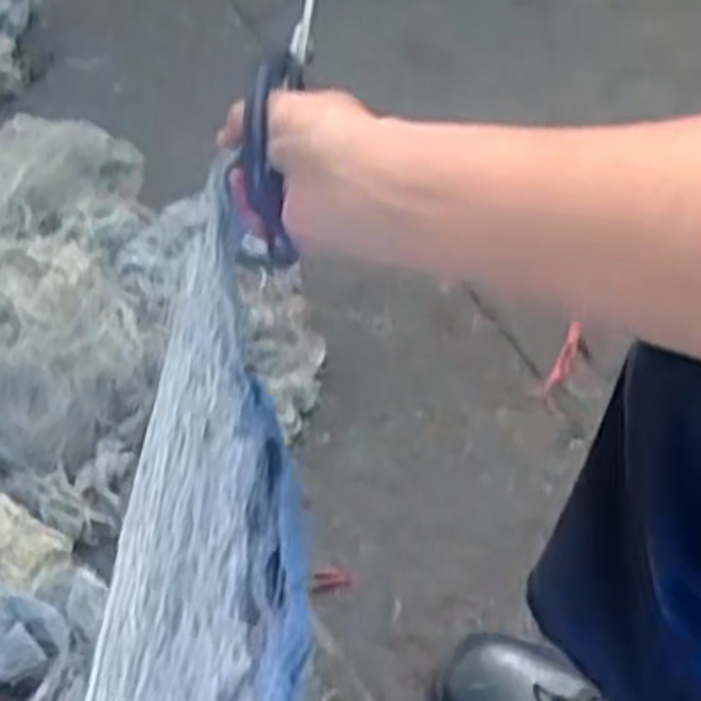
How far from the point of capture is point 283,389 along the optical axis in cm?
96.0

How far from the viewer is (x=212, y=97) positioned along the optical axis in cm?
133.7

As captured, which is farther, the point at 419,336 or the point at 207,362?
the point at 419,336

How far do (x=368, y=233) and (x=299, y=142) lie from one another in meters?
0.05

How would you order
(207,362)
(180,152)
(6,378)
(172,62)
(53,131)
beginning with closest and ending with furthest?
(207,362) → (6,378) → (53,131) → (180,152) → (172,62)

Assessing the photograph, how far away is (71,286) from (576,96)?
700 millimetres

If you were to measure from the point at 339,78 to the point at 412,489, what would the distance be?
0.76 meters

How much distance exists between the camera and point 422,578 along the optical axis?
2.834 ft

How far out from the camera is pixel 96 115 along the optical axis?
137.1cm

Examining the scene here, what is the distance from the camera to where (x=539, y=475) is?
0.91 metres

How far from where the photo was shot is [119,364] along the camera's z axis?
3.140 ft

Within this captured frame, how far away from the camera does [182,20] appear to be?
1.51 meters

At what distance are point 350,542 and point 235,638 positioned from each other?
1.396ft

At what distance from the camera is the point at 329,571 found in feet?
2.86

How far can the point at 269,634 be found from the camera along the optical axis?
52.8 centimetres

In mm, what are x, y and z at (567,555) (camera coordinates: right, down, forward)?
(117, 110, 594)

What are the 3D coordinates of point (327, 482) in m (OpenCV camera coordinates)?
(-0.019, 0.110, 0.918)

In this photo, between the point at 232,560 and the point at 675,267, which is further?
the point at 232,560

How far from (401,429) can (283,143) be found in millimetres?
517

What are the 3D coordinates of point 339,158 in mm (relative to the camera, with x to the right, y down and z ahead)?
(-4, -80, 450)

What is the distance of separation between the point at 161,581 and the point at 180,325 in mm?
115

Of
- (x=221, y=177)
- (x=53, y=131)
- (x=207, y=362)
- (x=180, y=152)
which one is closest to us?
(x=207, y=362)

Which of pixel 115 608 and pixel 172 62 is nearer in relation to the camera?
pixel 115 608
